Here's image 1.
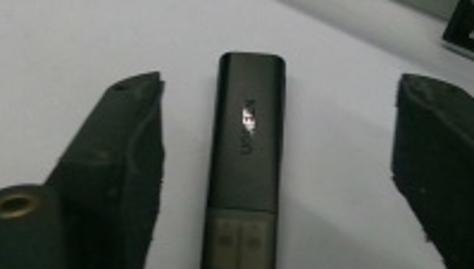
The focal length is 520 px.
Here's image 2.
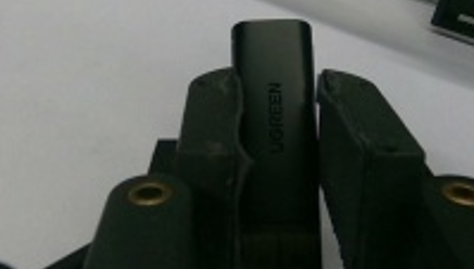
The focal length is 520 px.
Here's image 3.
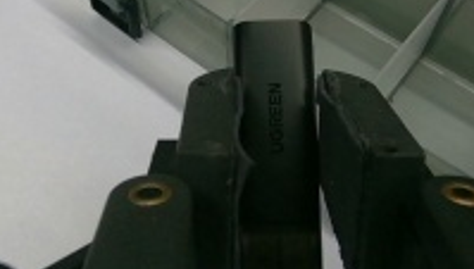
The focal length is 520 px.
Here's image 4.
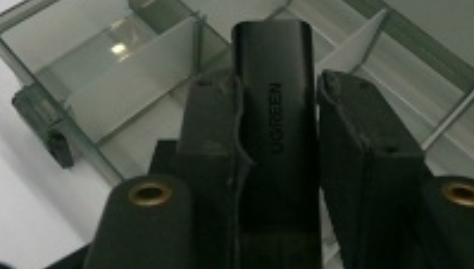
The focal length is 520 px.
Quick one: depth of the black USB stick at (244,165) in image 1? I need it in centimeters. 12.1
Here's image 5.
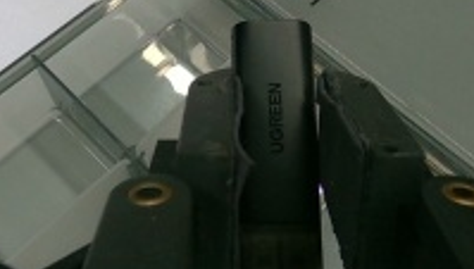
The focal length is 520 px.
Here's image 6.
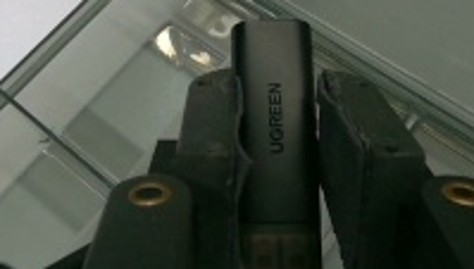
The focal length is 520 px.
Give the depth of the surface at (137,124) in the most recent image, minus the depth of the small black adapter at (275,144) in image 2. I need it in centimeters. 9.3
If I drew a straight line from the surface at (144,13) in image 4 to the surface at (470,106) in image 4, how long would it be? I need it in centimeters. 14.9
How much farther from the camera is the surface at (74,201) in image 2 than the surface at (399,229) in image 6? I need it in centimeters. 5.9
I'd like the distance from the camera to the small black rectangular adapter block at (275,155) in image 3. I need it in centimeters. 8.9
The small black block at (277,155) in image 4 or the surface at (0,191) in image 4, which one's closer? small black block at (277,155) in image 4
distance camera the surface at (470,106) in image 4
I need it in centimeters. 21.2
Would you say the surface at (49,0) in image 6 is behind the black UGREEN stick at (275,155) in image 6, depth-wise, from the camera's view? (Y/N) Y
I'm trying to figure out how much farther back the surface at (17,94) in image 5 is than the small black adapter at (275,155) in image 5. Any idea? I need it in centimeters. 7.8
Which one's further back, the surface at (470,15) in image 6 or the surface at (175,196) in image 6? surface at (470,15) in image 6
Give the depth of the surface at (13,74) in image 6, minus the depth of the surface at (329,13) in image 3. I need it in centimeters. -7.9
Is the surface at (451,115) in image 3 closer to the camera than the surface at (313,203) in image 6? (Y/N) N
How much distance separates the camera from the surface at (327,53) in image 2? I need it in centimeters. 15.2
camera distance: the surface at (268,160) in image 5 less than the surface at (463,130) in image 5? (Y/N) Y
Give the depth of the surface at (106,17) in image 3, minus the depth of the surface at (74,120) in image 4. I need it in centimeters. 4.2
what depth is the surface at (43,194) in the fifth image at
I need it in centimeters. 18.5
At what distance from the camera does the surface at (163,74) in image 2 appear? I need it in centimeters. 15.2
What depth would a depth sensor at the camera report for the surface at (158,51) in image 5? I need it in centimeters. 21.1
